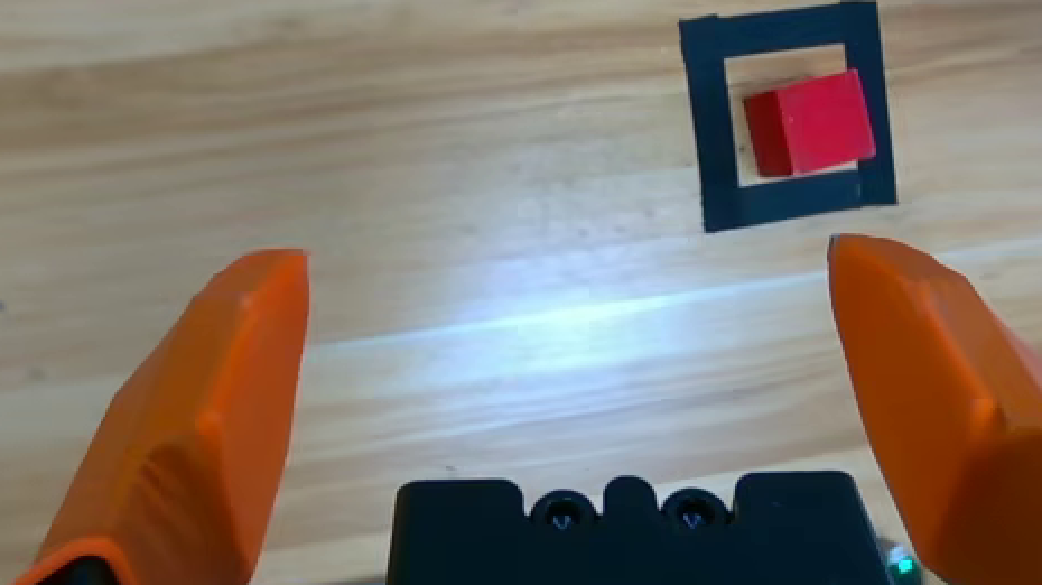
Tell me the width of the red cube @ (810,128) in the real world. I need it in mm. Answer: 52 millimeters
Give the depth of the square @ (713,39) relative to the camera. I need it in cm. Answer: 42.5 centimeters
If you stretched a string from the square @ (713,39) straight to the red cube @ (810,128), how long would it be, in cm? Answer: 6.8 centimeters
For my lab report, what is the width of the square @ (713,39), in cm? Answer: 9.9 centimeters
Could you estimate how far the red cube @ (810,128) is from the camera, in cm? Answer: 39.2 centimeters
